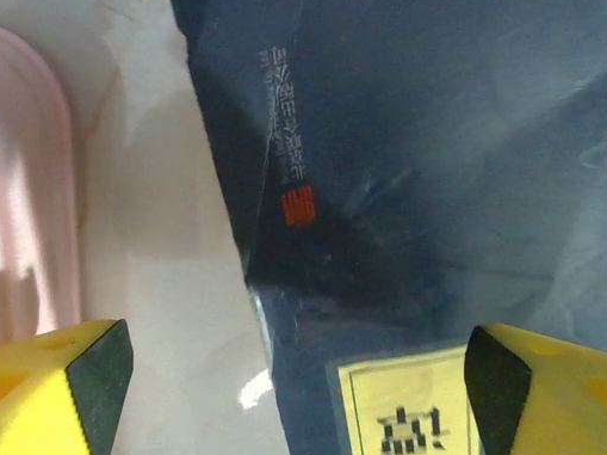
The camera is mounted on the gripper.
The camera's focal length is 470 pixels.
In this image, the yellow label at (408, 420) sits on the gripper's right.
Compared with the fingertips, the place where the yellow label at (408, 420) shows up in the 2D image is lower.
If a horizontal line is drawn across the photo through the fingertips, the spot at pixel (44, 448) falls below it.
